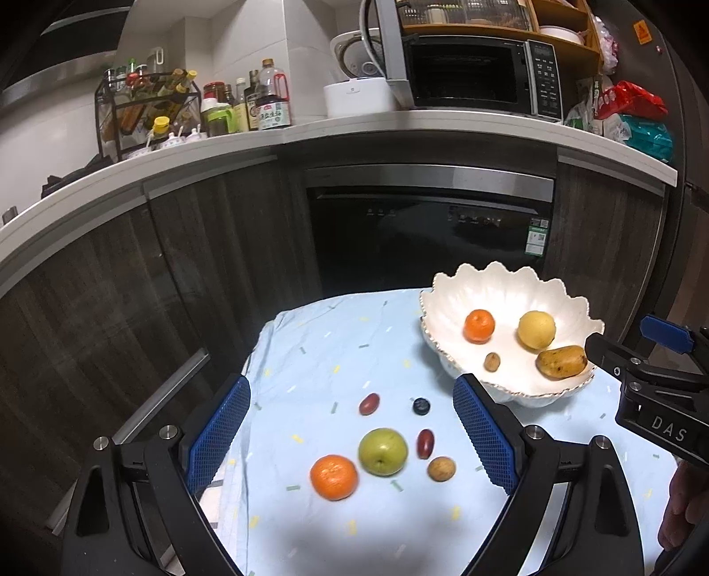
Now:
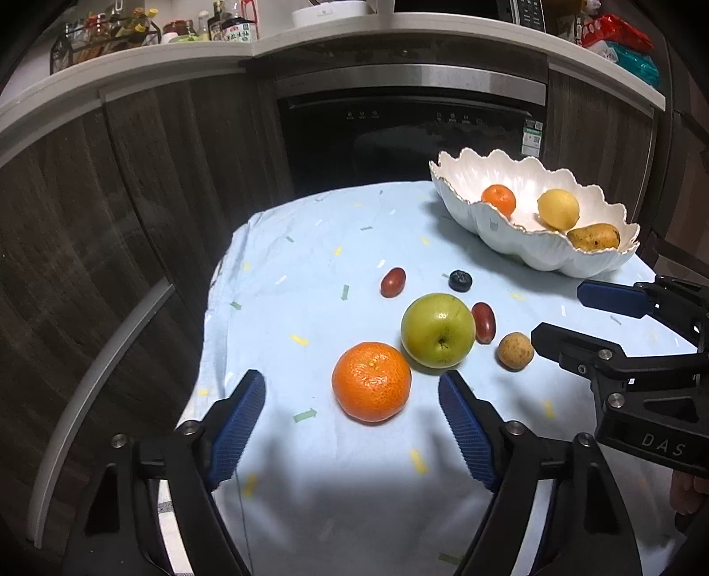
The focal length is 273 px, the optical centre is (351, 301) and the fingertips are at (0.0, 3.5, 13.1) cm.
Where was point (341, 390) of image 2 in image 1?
[313, 480]
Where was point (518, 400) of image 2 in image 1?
[434, 502]
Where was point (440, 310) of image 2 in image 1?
[382, 443]
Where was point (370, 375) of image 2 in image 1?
[329, 476]
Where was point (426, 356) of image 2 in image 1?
[370, 467]
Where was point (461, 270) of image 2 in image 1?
[423, 397]
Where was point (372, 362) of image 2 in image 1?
[332, 469]
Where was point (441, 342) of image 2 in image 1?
[379, 462]
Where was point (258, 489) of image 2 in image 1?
[258, 524]
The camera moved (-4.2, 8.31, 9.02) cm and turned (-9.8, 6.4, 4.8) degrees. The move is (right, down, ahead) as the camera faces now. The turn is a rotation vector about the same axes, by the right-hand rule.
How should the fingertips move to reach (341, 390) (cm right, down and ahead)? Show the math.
Match in image 1: (313, 480)
Lens distortion: too large to triangulate
Estimated depth: about 13.8 cm
Right of the camera: about -0.5 cm
Down from the camera: about 4.7 cm
Offset = (right, down, depth) - fingertips = (-0.5, 4.7, 13.8) - (0.0, 3.5, 13.1) = (-0.5, 1.2, 0.7) cm
Is that point where the fingertips would close? maybe
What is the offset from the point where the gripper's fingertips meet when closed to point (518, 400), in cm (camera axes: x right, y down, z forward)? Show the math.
Match in image 1: (434, 502)
Lens distortion: significant, but it mostly cancels in the depth
With the camera's turn undone = (434, 502) rotated by (9.8, -6.4, -4.8) degrees = (408, 428)
Parallax in x = 408 - 518 = -110 px
Pixels from centre = 408 - 351 = 57 px
Depth = (focal length * move right - pixels from centre * move ahead) / parallax = (273 * (-4.2) - 57 * 9.02) / (-110) = (-1146.6 - 514.14) / (-110) = -1660.74 / (-110) = 15.1 cm
Right of the camera: about 11.3 cm
Down from the camera: about 6.7 cm
Offset = (right, down, depth) - fingertips = (11.3, 6.7, 15.1) - (0.0, 3.5, 13.1) = (11.3, 3.2, 2.0) cm
Is that point where the fingertips would close? no
